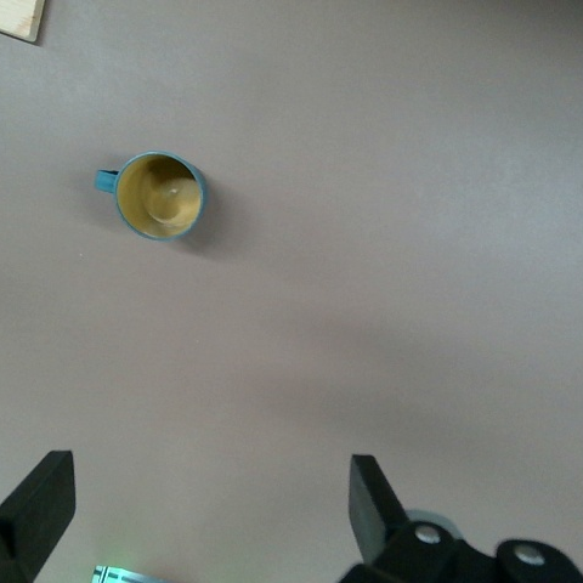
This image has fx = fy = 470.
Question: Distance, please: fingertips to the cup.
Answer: 41.4 centimetres.

